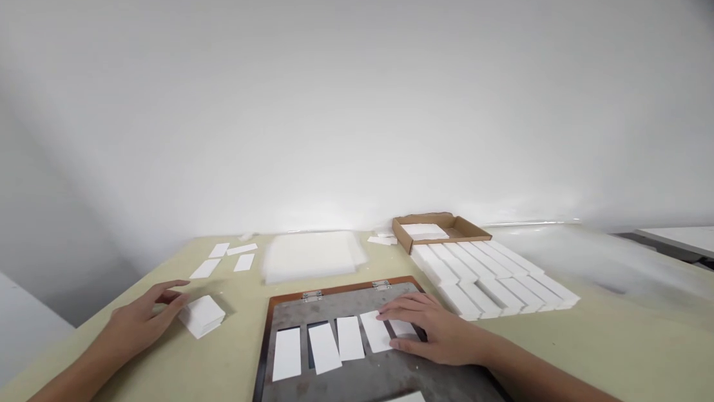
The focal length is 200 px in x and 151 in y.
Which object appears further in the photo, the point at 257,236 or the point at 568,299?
the point at 257,236

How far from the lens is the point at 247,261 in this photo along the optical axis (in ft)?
1.71

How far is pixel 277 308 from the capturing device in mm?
361

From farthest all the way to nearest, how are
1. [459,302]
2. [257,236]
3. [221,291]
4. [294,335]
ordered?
[257,236], [221,291], [459,302], [294,335]

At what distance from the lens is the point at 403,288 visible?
1.378ft

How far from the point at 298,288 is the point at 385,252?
26.2cm

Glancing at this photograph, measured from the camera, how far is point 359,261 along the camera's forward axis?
0.53 metres

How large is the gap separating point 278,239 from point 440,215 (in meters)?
0.56

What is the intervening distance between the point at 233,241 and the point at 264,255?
150 millimetres

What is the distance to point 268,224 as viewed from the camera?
713mm

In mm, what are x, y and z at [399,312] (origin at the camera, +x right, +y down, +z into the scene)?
(69, 241, 315)

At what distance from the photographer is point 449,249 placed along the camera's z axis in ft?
1.73

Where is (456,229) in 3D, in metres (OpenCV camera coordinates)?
(0.366, 0.142, 0.744)

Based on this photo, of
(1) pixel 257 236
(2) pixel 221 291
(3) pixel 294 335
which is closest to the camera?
(3) pixel 294 335

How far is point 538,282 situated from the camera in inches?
16.53

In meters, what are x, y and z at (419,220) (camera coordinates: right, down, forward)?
(0.211, 0.088, 0.688)

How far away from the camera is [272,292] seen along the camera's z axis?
1.356ft

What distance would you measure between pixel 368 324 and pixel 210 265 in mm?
435

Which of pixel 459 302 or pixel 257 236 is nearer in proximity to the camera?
pixel 459 302

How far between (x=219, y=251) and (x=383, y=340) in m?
0.51

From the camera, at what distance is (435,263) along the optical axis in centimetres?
46.7

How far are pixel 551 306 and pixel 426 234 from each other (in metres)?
0.35
